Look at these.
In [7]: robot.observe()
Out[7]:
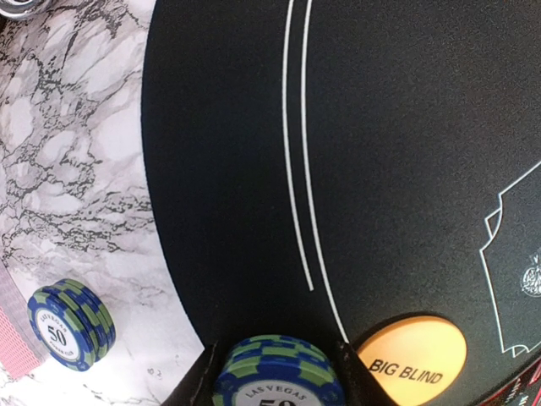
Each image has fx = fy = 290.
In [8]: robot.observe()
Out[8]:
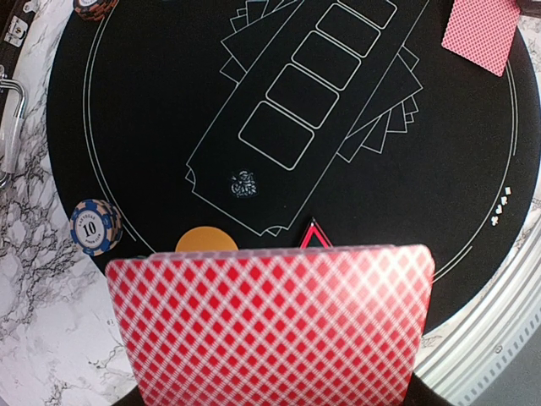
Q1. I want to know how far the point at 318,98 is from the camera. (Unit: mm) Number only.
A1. 195

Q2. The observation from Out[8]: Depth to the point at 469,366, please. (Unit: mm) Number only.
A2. 228

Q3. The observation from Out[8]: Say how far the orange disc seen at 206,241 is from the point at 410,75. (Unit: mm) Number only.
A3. 204

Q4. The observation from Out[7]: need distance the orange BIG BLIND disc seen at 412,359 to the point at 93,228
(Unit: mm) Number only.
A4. 130

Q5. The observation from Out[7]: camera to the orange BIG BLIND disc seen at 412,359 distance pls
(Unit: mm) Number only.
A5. 87

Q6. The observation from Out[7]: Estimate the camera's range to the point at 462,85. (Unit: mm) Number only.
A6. 70

